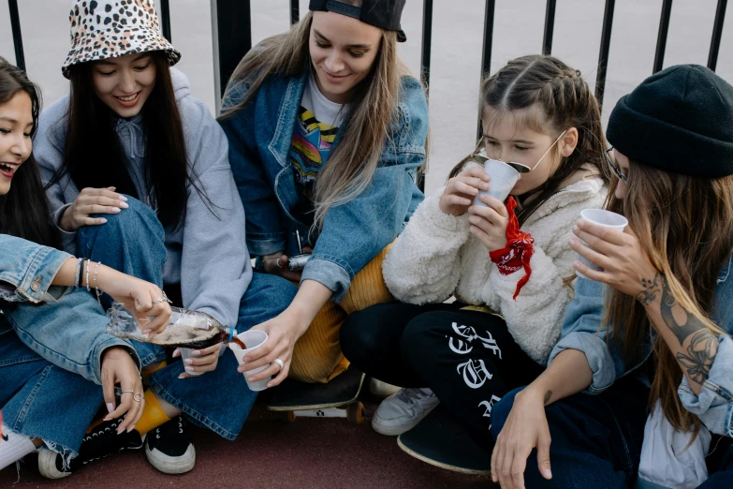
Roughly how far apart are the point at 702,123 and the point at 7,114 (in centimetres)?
179

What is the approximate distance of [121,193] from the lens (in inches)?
90.3

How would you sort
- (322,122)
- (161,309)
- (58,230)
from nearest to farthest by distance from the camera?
1. (161,309)
2. (58,230)
3. (322,122)

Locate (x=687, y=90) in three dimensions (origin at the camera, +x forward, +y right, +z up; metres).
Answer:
(1.59, 0.71, 0.34)

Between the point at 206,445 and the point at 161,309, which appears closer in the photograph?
the point at 161,309

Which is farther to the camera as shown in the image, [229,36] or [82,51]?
[229,36]

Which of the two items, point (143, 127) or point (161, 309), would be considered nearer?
point (161, 309)

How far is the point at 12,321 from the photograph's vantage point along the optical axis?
6.63 feet

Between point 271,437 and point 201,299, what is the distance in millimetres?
493

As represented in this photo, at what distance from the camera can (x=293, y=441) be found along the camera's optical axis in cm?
223

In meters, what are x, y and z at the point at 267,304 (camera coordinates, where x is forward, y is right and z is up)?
(2.27, -0.31, -0.19)

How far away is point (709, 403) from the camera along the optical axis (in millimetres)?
1521

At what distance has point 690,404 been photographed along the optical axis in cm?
156

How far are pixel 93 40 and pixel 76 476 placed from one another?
1.26m

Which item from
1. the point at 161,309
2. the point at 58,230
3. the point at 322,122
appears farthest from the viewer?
the point at 322,122

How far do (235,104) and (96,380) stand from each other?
1077mm

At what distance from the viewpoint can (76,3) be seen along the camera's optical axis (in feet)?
7.15

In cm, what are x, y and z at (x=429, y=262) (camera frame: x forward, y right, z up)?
(218, 19, -6)

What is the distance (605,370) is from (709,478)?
33 centimetres

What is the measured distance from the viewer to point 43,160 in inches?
88.6

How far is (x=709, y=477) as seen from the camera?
159cm

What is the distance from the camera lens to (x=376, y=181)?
236cm

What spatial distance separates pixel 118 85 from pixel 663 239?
162 cm
